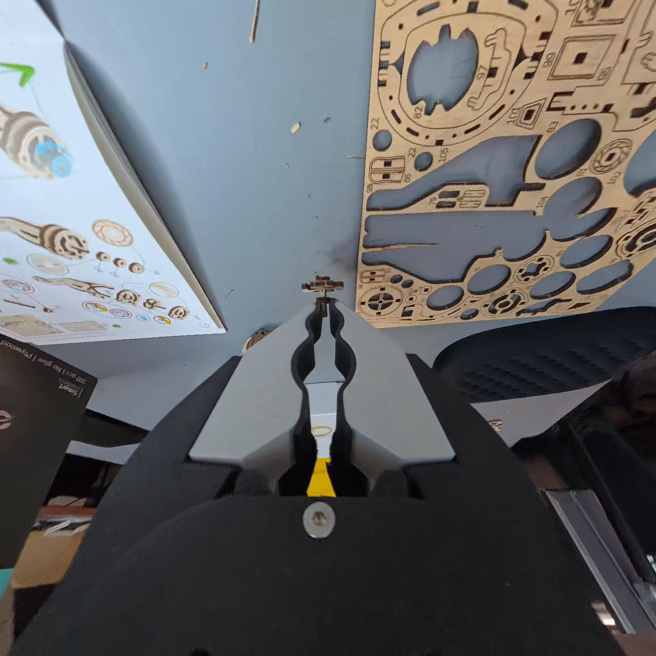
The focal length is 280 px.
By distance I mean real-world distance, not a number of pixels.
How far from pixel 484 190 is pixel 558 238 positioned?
0.226 ft

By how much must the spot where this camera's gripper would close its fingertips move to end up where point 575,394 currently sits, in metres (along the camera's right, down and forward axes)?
(0.319, 0.100, 0.201)

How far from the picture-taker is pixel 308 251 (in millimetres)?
154

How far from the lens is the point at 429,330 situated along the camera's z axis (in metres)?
0.223

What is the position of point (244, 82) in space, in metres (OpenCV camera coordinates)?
(-0.029, -0.086, 0.096)

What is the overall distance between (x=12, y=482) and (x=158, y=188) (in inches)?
8.50

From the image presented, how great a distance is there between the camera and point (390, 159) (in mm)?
116

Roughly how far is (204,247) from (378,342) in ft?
0.357

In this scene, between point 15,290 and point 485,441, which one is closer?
point 485,441

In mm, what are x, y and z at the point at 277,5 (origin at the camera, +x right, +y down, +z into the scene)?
(-15, -97, 83)

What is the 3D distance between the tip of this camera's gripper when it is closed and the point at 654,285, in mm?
234

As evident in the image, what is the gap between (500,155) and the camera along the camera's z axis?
12.0 centimetres

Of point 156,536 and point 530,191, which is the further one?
point 530,191

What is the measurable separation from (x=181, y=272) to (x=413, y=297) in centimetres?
14.2

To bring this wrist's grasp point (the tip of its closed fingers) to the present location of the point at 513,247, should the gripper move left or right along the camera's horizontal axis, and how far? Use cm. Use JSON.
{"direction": "right", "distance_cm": 10.8}

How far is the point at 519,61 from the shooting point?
92 millimetres

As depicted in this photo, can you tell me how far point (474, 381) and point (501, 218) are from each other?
6.55 inches

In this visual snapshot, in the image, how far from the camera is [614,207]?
0.424 feet

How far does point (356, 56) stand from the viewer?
0.093 metres

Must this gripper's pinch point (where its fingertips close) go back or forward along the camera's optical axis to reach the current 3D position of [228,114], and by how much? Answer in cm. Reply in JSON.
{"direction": "back", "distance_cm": 5.0}

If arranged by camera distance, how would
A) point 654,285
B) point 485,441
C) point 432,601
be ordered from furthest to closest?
point 654,285 > point 485,441 > point 432,601

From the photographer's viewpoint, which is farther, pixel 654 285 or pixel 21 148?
pixel 654 285

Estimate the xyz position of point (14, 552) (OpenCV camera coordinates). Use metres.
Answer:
(-0.198, 0.142, 0.174)

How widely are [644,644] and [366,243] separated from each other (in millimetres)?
415

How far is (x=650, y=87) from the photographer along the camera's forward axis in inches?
3.81

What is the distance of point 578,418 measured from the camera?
81.2 centimetres

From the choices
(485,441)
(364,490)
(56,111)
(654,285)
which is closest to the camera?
(485,441)
